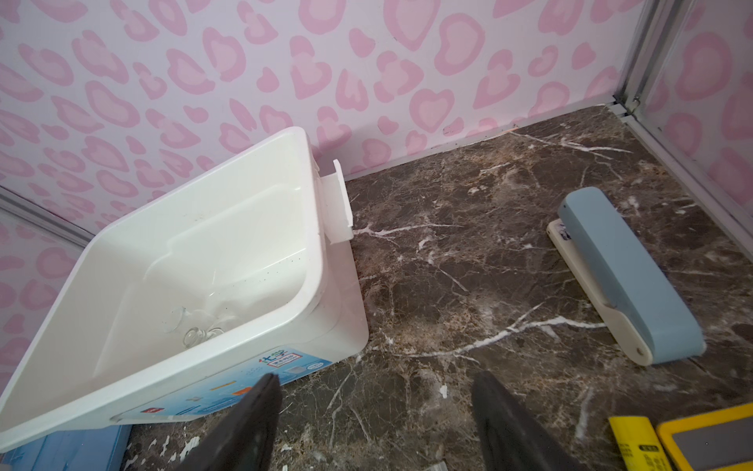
If the blue stapler were picked up and set down at the white bin seen at x=223, y=247, it would have traveled across the image to the left.
Vertical direction in the photo, the blue stapler to the white bin seen at x=223, y=247: up.
Against the blue stapler, in depth from the camera, the white bin seen at x=223, y=247 is farther.
